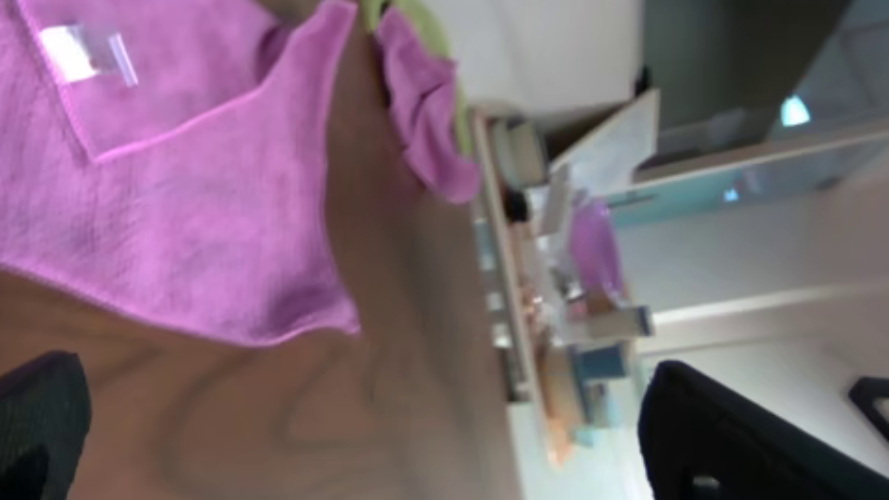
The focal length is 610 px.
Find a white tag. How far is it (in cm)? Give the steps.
Position in the image: (64, 43)
Opposite edges: (55, 26), (79, 81)
Span in the image = sqrt((79 - 55)^2 + (81 - 26)^2) = 60 px
Physical span: about 2.4 cm
Depth = focal length * physical span / span in the image = 610 * 2.4 / 60 = 24.4 cm
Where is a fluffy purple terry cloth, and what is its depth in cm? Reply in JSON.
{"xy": [138, 192], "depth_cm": 26.3}
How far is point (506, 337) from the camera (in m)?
1.27
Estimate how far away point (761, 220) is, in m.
3.13
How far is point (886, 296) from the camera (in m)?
2.89
